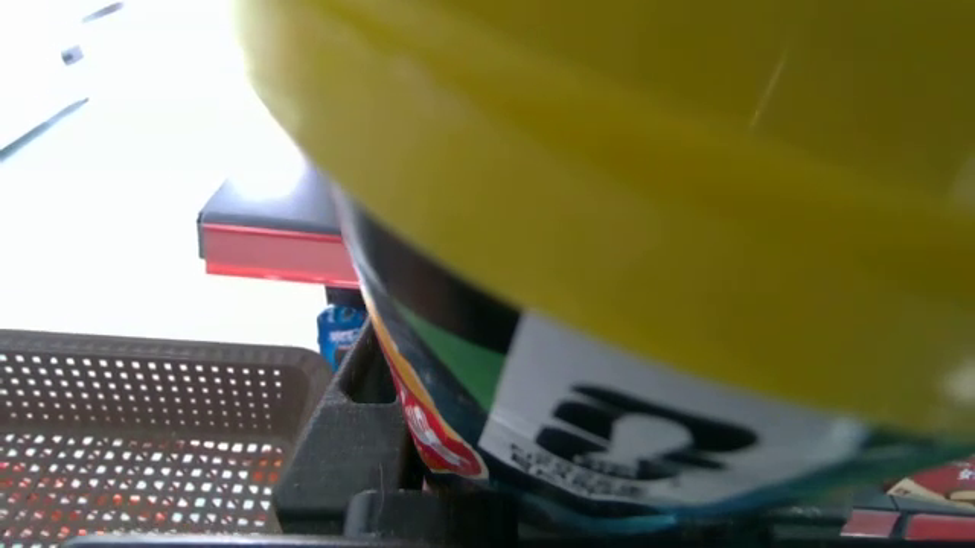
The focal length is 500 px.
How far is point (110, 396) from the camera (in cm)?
34.4
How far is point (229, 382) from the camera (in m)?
0.345
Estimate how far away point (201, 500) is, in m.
0.340
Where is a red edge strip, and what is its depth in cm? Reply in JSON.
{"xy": [249, 251], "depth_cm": 37.1}
